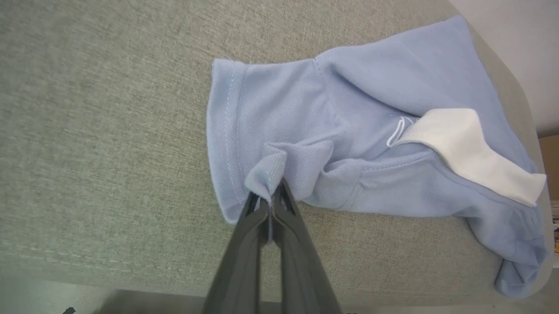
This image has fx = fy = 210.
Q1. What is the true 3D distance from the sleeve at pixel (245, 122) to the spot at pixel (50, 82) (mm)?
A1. 100 mm

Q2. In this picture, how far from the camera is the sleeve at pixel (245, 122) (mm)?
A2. 132 mm

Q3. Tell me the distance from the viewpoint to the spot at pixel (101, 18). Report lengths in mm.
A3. 111 mm

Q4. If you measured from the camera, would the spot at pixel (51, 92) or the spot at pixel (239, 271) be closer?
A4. the spot at pixel (239, 271)

